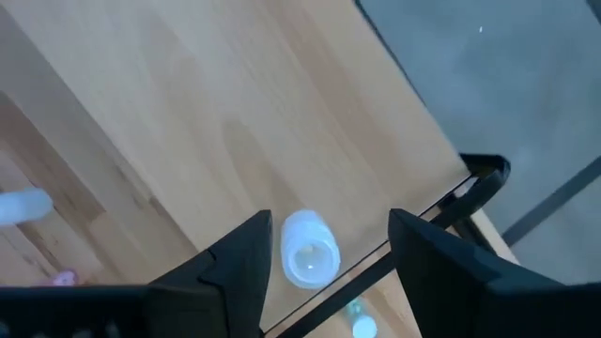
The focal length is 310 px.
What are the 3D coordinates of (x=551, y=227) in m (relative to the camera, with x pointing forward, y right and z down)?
(1.289, 1.046, 0.249)

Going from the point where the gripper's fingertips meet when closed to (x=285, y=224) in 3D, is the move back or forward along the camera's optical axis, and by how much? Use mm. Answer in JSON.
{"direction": "forward", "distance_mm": 108}

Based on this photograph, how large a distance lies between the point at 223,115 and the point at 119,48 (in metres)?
0.083

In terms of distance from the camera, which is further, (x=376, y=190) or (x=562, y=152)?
(x=562, y=152)

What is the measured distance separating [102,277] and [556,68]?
1654 millimetres

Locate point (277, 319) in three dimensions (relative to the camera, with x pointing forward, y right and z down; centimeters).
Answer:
(22.3, -2.2, 11.1)

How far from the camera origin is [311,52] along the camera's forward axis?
22.0 centimetres

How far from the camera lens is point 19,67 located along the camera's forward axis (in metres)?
0.337

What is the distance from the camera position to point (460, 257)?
0.225 feet

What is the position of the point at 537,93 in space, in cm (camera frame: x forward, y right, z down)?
(124.8, 95.4, -31.6)

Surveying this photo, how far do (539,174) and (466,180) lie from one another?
134.8 centimetres

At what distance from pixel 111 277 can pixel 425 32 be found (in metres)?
1.273

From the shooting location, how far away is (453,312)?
6.8 cm

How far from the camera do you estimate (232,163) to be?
0.714 feet

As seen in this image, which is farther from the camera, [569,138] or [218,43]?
[569,138]

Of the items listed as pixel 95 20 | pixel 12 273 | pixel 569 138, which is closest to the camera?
pixel 95 20

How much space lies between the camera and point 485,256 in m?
0.069

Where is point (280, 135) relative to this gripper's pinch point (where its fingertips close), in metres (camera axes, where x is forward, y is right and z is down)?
(0.111, -0.030, -0.043)

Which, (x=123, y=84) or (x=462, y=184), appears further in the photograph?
(x=462, y=184)

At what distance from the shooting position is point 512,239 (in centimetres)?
127.9

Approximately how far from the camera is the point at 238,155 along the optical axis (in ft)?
0.715

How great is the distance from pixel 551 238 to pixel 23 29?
1.696m

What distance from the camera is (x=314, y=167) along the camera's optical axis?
223 millimetres

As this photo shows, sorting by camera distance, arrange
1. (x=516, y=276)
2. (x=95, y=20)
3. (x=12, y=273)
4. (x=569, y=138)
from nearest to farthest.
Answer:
(x=516, y=276) < (x=95, y=20) < (x=12, y=273) < (x=569, y=138)

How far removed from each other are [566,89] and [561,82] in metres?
0.041

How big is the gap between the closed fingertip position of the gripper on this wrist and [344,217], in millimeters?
119

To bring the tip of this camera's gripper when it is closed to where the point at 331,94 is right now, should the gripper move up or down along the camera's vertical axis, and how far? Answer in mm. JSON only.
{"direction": "up", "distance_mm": 73}
